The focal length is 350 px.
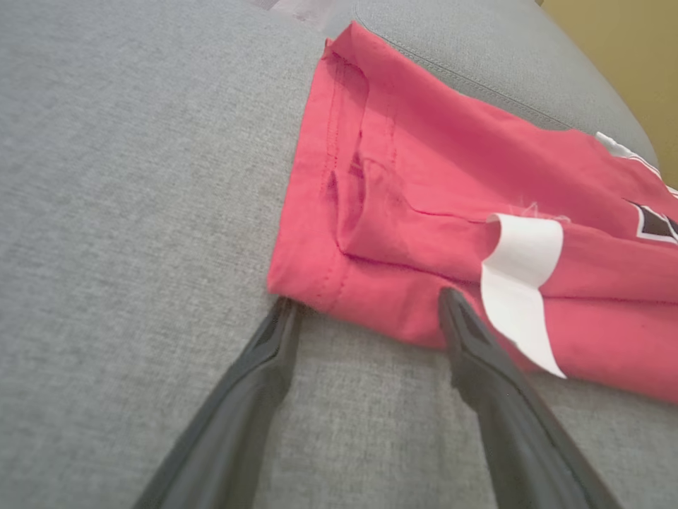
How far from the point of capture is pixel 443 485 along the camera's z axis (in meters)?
0.084

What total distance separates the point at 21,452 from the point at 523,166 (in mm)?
195

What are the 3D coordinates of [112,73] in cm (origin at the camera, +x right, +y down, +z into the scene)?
(-9.4, -7.5, 15.1)

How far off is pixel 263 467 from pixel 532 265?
10.0 centimetres

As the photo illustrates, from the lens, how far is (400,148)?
0.544ft

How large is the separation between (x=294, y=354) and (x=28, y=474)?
0.058 m

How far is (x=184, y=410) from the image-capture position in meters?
0.081

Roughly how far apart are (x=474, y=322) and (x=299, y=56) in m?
0.196

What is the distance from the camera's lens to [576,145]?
0.214m

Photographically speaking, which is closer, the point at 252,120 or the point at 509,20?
the point at 252,120

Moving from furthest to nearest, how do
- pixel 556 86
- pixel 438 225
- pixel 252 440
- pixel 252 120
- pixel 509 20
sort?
pixel 509 20 → pixel 556 86 → pixel 252 120 → pixel 438 225 → pixel 252 440

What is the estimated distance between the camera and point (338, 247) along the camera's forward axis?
105mm

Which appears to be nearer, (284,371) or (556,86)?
(284,371)

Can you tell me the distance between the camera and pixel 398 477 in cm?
8.3

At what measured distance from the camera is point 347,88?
0.622 ft

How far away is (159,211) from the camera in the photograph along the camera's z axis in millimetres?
112

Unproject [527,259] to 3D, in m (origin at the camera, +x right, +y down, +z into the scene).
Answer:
(0.064, 0.002, 0.111)

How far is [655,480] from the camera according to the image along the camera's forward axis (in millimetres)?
98

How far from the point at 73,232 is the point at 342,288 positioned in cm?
7.7

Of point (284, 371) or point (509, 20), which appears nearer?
point (284, 371)

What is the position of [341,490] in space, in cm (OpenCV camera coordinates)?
(0.0, 5.6, 7.9)

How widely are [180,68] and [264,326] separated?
14.1 centimetres

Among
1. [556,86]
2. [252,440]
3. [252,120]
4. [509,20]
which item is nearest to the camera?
[252,440]
